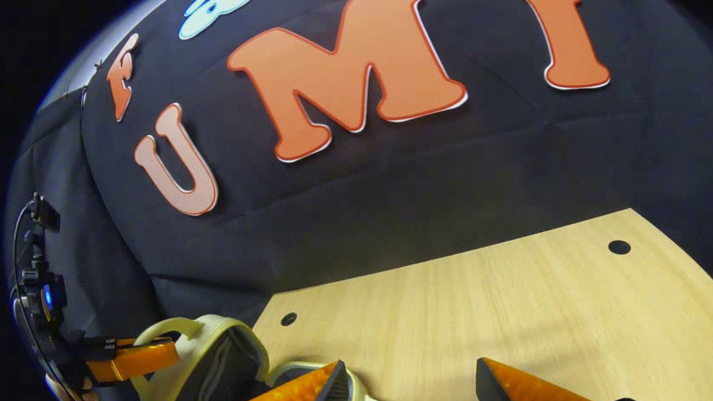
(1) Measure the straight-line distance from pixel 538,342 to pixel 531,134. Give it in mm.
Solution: Approximately 424 millimetres
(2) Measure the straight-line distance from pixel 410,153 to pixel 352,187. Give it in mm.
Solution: Approximately 137 millimetres
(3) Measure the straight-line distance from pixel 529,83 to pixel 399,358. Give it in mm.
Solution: Approximately 621 millimetres
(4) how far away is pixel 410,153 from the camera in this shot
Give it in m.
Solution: Approximately 0.494 metres
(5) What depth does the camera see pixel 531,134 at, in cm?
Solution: Approximately 42.9 centimetres
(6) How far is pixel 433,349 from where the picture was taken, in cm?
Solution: Approximately 40.2 centimetres
